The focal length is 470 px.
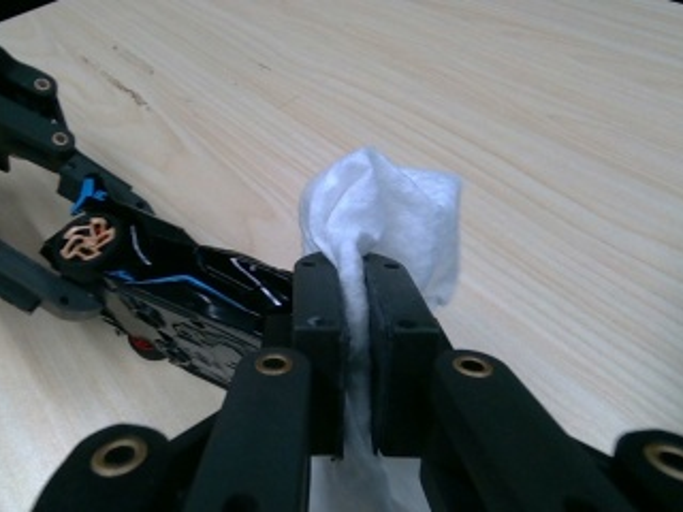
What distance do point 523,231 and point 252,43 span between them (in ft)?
0.774

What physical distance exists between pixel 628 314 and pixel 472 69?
185mm

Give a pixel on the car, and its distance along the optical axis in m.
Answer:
(188,293), 0.115 m

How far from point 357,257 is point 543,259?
142 mm

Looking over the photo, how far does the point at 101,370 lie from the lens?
176 millimetres

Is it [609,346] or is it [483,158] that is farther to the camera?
[483,158]

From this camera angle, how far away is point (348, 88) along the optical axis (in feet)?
0.971

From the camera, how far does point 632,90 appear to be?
29.0 cm

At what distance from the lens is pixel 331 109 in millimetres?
281

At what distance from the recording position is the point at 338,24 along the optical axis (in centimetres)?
35.0

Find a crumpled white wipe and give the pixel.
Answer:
[387, 218]

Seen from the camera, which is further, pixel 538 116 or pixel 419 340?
pixel 538 116

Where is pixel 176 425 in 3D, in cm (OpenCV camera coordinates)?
(-6.0, 6.2, 16.4)

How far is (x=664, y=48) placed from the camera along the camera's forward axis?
32.1 cm

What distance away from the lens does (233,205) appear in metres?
0.232

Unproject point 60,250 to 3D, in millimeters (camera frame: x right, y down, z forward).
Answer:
(-84, -2, 131)

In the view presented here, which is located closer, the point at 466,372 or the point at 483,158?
the point at 466,372

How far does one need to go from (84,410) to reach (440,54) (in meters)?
0.296

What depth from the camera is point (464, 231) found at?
22.1 cm
